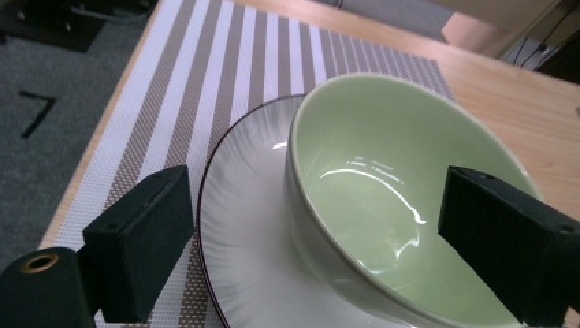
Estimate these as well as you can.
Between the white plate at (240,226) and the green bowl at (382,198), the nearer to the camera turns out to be the white plate.
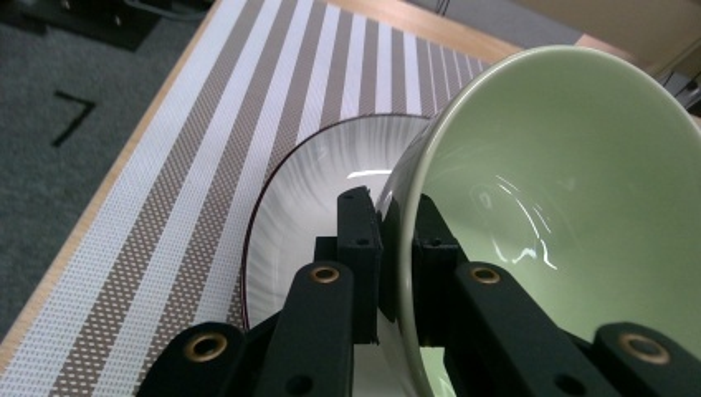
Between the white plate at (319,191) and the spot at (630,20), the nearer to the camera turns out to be the white plate at (319,191).
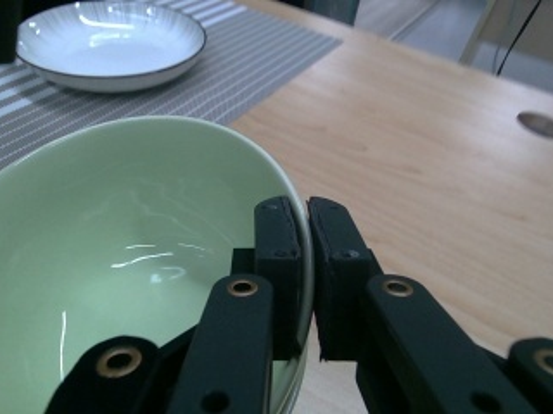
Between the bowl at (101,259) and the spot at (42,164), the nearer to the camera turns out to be the spot at (42,164).
